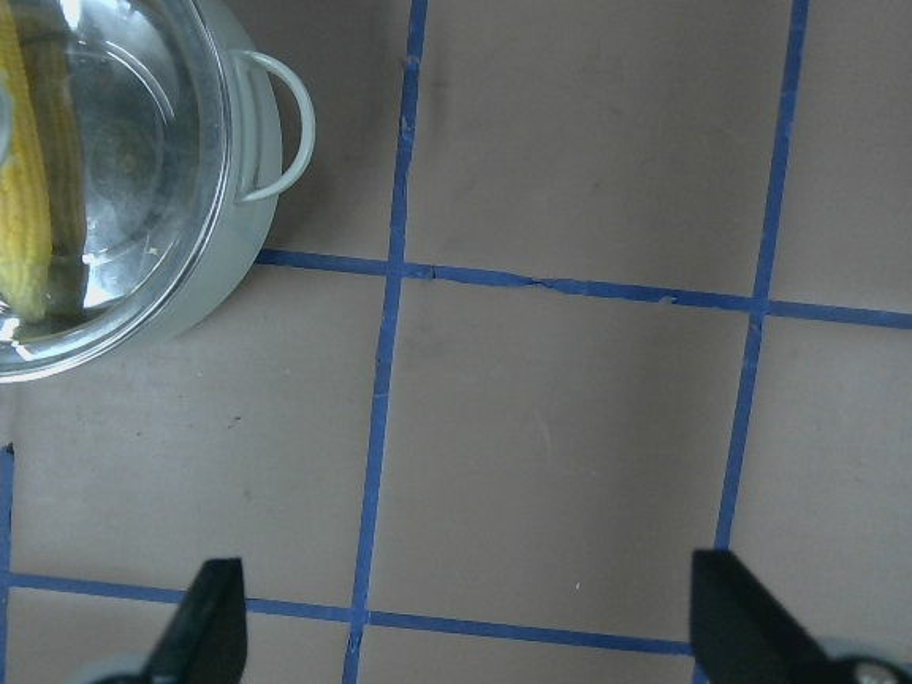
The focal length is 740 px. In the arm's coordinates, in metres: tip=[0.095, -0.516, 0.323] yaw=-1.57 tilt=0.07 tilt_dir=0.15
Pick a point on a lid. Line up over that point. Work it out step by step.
Lid: pixel (65, 106)
Where the gripper would land: (434, 372)
Offset right in the image ≈ -0.207 m
Offset up in the image ≈ 0.165 m
Image right, in the arm's axes = (cos(yaw), sin(yaw)) = (cos(-1.57), sin(-1.57)) = (0.001, -1.000)
Image up, in the arm's axes = (-sin(yaw), cos(yaw)) = (1.000, 0.001)
Move = offset right * image right + offset up * image up = -0.207 * (0.001, -1.000) + 0.165 * (1.000, 0.001) = (0.165, 0.207) m
Goal = tip + move = (0.095, -0.516) + (0.165, 0.207) = (0.260, -0.309) m
Distance to move = sqrt(0.165^2 + 0.207^2) = 0.265 m
Lined up to begin with (within 0.02 m)? 0.265 >= 0.02, so no
